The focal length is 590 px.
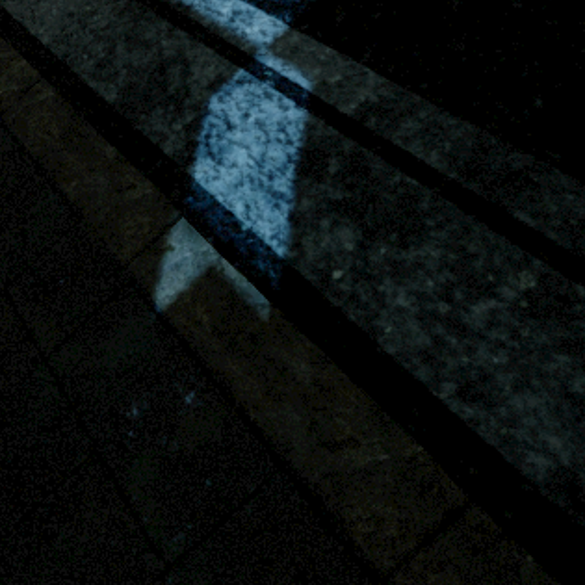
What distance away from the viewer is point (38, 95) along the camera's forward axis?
8.59 feet

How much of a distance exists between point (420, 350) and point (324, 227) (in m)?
0.50

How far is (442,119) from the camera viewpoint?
2010 millimetres

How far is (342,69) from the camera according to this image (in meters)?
2.21

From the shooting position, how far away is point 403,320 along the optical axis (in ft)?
5.85

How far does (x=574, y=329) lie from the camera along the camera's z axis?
165 cm

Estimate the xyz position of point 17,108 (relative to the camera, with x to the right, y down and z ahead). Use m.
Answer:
(-1.31, -0.88, 2.62)

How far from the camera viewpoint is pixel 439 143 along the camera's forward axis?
1975 mm

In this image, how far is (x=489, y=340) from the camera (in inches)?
66.3

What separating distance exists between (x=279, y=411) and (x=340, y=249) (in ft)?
1.79

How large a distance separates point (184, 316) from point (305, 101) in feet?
3.01

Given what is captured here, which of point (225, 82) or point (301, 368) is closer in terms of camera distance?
point (301, 368)

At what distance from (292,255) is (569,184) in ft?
2.60

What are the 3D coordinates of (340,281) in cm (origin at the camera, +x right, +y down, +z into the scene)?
(14, -4, 189)

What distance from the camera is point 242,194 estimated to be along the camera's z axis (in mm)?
2123

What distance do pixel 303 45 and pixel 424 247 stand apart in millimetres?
1012

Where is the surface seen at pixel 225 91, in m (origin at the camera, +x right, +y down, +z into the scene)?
(-0.27, -0.80, 2.32)

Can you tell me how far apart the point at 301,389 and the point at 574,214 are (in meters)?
0.88

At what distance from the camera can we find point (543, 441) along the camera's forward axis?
1576mm
